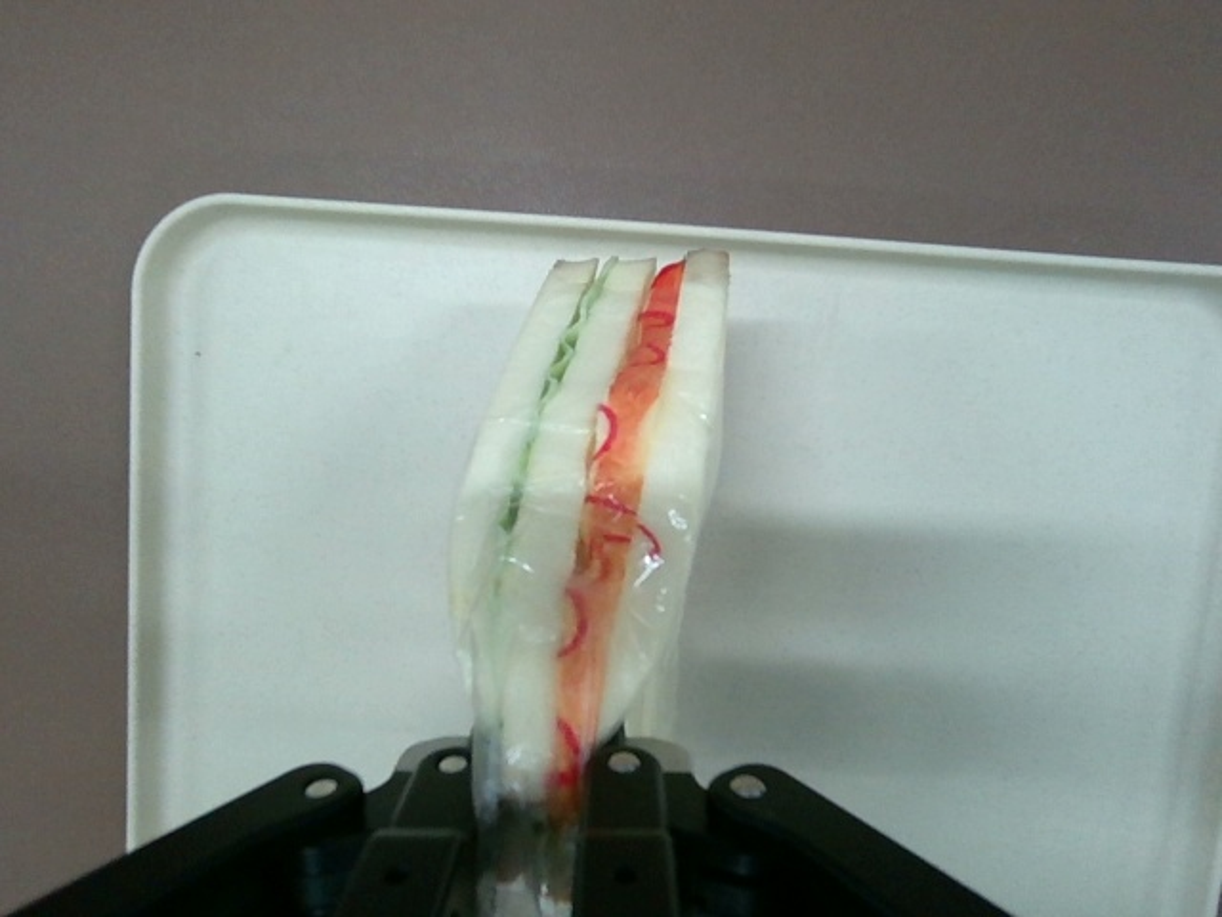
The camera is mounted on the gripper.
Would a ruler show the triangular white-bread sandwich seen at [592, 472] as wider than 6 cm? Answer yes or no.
No

